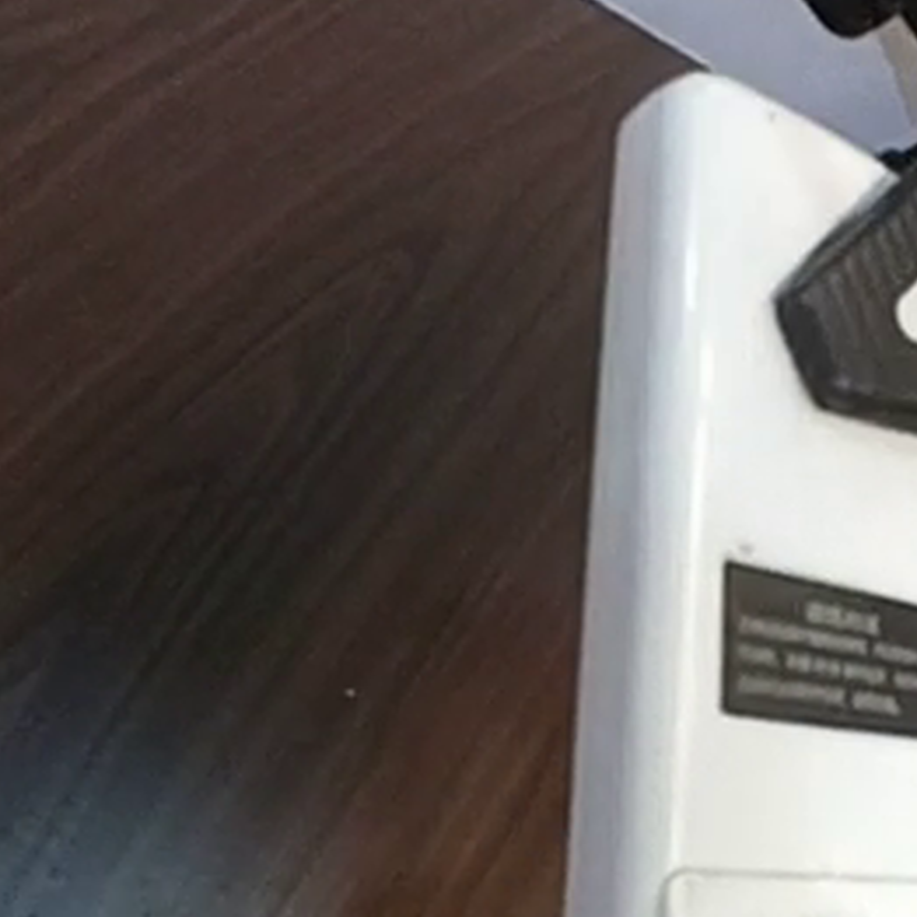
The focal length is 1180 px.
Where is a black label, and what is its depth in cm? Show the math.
Location: (820, 652)
Opposite edges: (822, 727), (841, 588)
Size in pixels = √((841 - 822)² + (727 - 588)²) = 140 px
Real size ≈ 1.6 cm
Distance = focal length · real size / size in pixels = 1180 · 1.6 / 140 = 13.5 cm
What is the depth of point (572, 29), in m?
0.564
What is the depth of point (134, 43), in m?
0.438
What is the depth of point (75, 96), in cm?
41.0
